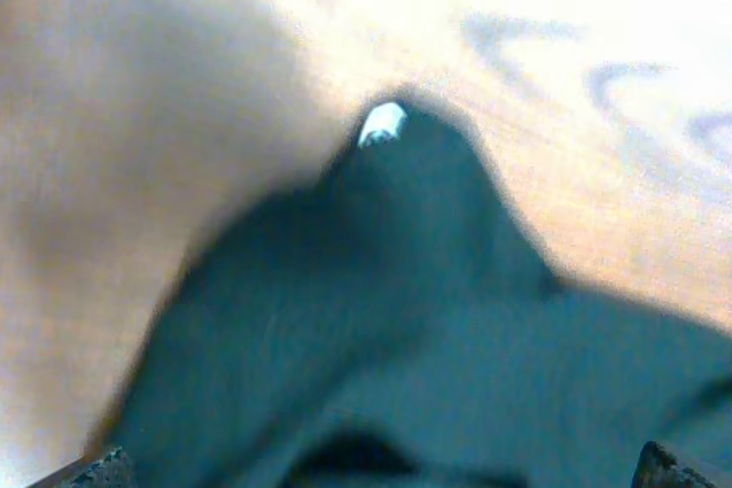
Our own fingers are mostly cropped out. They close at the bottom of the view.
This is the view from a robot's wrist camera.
Can you tell me the distance from the gripper's fingers to the small white tag in m? 0.189 meters
